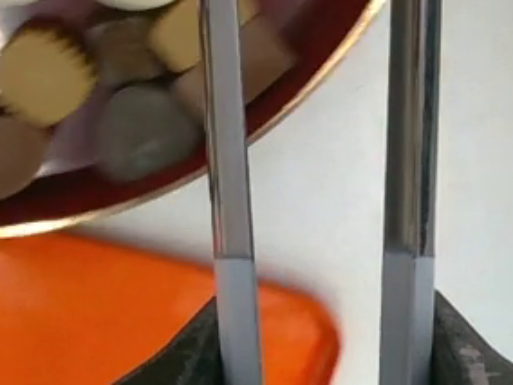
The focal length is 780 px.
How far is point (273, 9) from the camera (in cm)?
26.5
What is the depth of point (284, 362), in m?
0.324
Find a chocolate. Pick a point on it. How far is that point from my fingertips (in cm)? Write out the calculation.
Where the fingertips would meet: pixel (329, 301), depth ≈ 14.9 cm
Chocolate: pixel (149, 132), depth ≈ 25.7 cm
Forward = object depth - fingertip depth = 25.7 - 14.9 = 10.8 cm
Right of the fingertips ≈ -6.1 cm
Down from the fingertips ≈ -4.2 cm
Straight-line distance = √(forward² + right² + down²) = √(10.8² + (-6.1)² + (-4.2)²) = 13.1 cm
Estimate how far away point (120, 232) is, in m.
0.289
